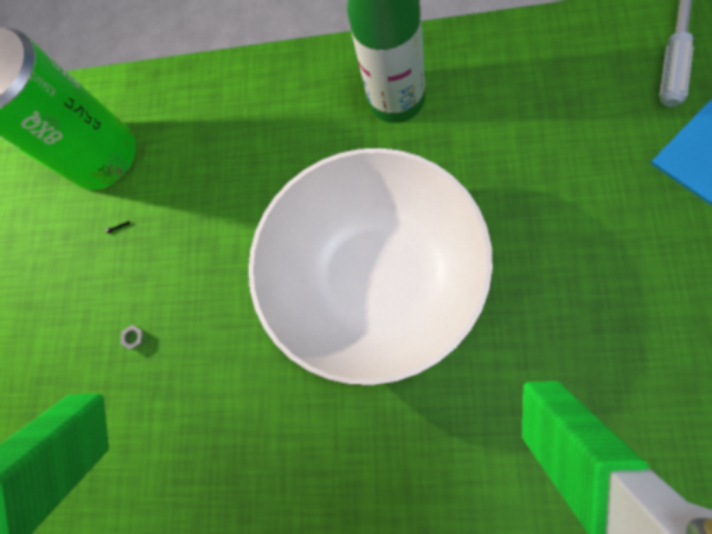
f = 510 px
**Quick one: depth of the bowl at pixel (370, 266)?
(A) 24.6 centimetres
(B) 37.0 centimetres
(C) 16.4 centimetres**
B

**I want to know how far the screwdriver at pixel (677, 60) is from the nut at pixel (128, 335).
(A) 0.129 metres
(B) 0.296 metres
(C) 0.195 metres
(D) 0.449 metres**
D

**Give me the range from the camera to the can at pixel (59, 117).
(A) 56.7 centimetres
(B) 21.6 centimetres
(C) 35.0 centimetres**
C

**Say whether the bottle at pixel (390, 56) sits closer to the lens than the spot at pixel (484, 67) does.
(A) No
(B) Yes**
B

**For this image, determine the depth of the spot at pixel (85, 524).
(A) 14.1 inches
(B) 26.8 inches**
A

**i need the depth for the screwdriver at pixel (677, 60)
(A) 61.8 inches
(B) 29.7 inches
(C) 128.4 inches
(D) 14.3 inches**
D

